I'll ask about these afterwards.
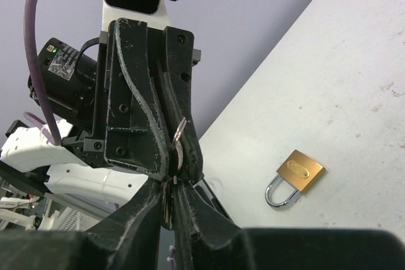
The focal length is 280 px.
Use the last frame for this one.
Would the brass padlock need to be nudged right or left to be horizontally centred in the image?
Left.
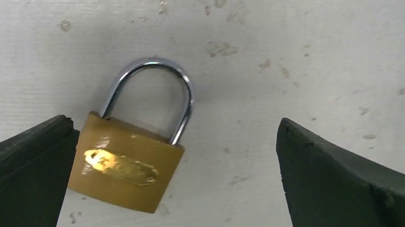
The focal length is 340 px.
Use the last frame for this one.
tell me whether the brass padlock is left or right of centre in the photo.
Left.
